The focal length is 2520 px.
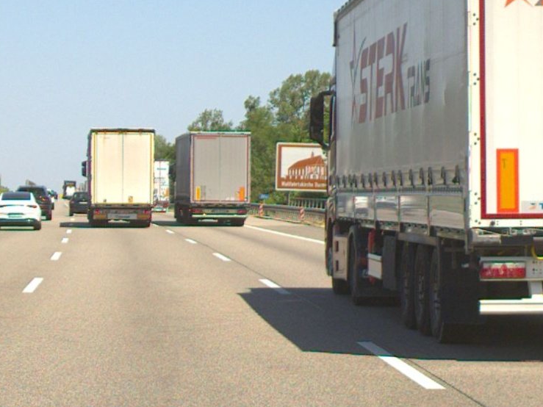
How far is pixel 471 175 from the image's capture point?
23.5 metres

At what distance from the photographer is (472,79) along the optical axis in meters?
23.3

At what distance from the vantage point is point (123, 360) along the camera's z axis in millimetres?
22049

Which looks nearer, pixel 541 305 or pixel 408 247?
pixel 541 305

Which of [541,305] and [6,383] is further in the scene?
[541,305]

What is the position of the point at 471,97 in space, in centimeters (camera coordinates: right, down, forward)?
(186, -98, 2347)

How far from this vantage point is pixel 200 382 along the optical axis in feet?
63.9

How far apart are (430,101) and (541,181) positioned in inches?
228

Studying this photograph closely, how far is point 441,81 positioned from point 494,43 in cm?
373

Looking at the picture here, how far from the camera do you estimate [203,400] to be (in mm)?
17819

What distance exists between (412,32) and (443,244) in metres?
3.37

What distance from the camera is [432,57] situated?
2654cm

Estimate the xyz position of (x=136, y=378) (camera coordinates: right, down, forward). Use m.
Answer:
(-1.07, 1.38, 19.95)

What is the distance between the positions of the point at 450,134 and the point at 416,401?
7287 mm

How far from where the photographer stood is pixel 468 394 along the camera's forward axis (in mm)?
18952

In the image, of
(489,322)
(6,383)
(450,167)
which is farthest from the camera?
(450,167)

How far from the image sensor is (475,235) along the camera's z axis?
23.6 meters

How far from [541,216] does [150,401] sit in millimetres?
4783

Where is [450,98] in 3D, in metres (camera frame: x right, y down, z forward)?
(1.77, -1.03, 25.02)

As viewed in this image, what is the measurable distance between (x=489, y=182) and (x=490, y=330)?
1634 mm

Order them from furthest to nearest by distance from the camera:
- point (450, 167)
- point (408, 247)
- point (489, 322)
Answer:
1. point (408, 247)
2. point (450, 167)
3. point (489, 322)

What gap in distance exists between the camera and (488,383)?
20.1 metres
